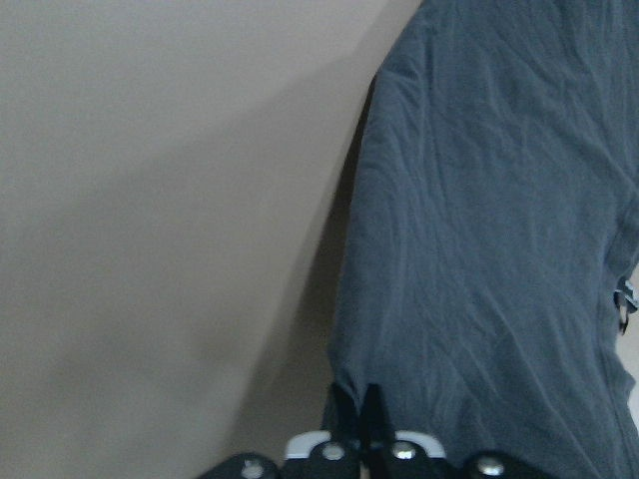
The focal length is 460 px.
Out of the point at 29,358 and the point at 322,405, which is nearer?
the point at 29,358

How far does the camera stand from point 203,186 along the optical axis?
0.189 meters

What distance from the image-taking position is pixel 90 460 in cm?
15.9

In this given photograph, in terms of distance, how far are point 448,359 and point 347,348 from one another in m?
0.088

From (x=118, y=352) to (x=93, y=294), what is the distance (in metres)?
0.023

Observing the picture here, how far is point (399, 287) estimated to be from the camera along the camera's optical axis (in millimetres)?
201

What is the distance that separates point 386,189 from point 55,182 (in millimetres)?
131

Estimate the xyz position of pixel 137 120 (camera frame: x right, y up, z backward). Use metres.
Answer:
(-0.069, 0.046, -0.175)

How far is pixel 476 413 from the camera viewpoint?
0.225 metres

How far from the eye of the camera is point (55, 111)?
0.159 metres

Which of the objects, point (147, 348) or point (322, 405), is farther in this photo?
point (322, 405)

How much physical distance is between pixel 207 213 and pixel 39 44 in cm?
8.1

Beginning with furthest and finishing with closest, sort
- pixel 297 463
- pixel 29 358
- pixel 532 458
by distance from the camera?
pixel 532 458, pixel 29 358, pixel 297 463

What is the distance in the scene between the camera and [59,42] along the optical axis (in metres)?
0.161

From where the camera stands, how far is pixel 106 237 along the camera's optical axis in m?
0.166

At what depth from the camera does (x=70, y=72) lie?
0.162 m

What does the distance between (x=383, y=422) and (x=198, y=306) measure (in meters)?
0.095

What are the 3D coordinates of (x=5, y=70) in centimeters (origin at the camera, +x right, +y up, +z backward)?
(-10.3, 5.6, -15.1)

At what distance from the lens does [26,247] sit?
0.151 metres

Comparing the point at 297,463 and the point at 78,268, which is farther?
the point at 78,268

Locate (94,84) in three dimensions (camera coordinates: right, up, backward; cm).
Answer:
(-8.1, 5.7, -16.6)

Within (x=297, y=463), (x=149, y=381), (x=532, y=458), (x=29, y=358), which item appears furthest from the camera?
(x=532, y=458)

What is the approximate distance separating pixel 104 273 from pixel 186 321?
1.40 inches
